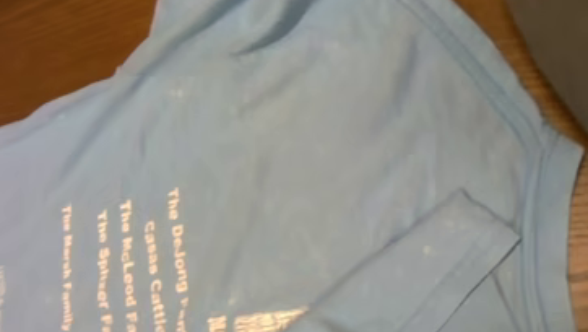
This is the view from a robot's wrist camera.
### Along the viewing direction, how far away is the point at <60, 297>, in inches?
15.1

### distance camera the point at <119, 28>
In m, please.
0.441

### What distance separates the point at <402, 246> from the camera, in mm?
280

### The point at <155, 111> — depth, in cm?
39.4

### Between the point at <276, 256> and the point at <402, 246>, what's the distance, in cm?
7.7

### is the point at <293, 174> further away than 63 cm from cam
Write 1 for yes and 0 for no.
0

